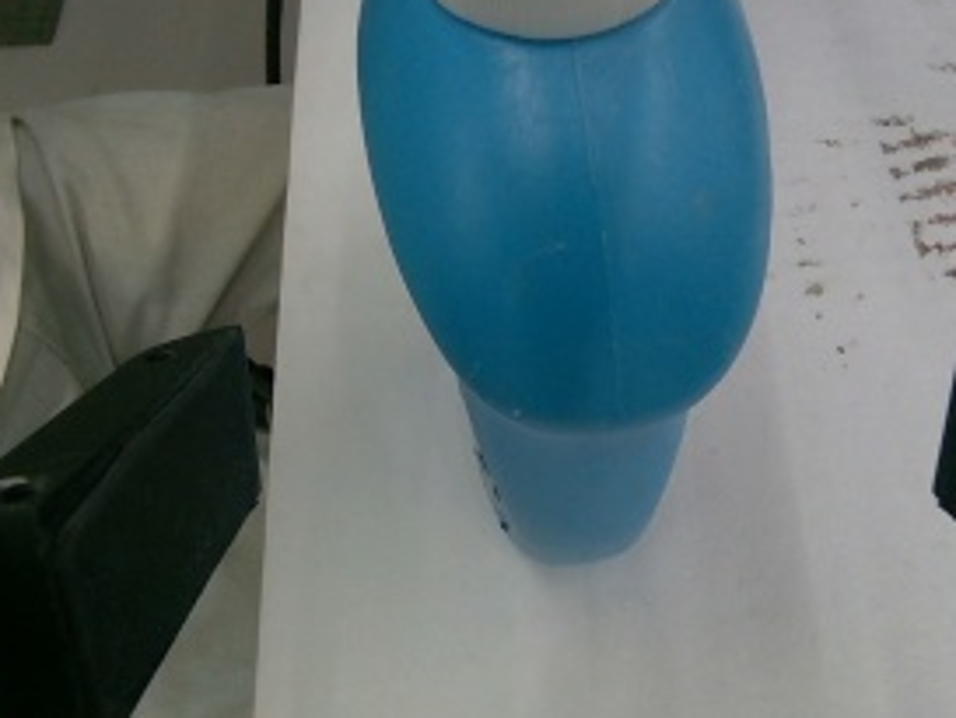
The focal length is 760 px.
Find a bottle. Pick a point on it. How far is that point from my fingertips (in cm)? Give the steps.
Where the fingertips would meet: pixel (584, 358), depth ≈ 11.2 cm
Bottle: pixel (572, 194), depth ≈ 8.4 cm
Forward = object depth - fingertip depth = 8.4 - 11.2 = -2.8 cm
Right of the fingertips ≈ -0.4 cm
Down from the fingertips ≈ -2.0 cm
Total distance = √(forward² + right² + down²) = √((-2.8)² + (-0.4)² + (-2.0)²) = 3.5 cm
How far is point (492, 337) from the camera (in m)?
0.092
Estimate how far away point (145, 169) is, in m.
0.444
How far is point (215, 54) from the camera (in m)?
1.190
